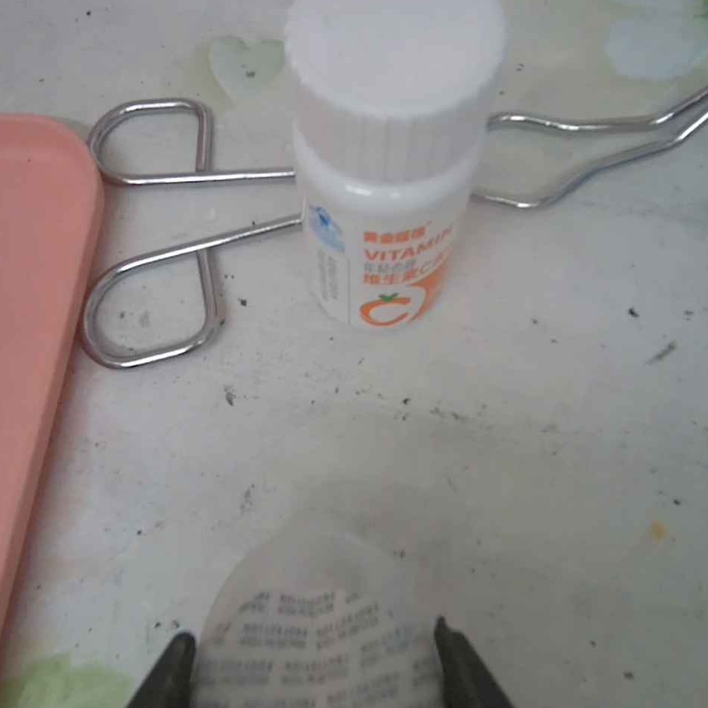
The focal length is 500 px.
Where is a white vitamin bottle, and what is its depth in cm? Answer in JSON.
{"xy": [396, 34], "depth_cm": 9.6}
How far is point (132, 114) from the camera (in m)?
0.204
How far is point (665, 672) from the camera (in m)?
0.129
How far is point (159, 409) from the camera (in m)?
0.161
